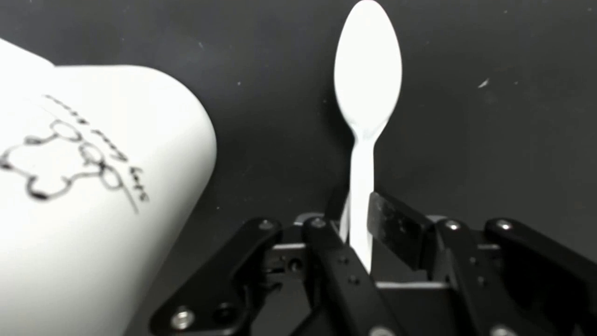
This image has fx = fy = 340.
Point to the spoon. Answer in JSON. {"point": [366, 133]}
